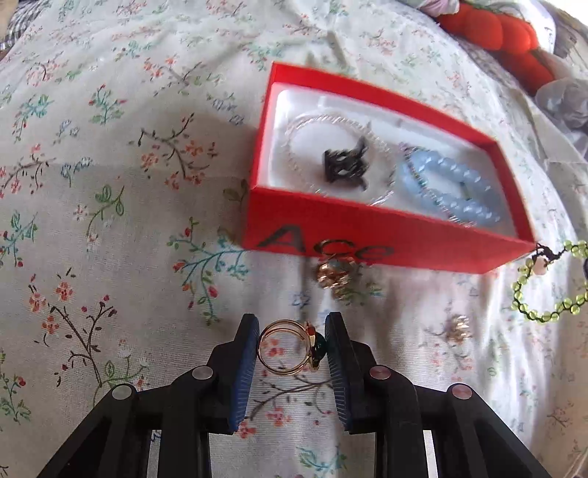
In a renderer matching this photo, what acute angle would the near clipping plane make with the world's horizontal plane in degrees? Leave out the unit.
27
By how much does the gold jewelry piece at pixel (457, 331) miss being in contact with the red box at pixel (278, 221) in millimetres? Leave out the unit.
29
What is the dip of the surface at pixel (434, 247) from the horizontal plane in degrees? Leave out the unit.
89
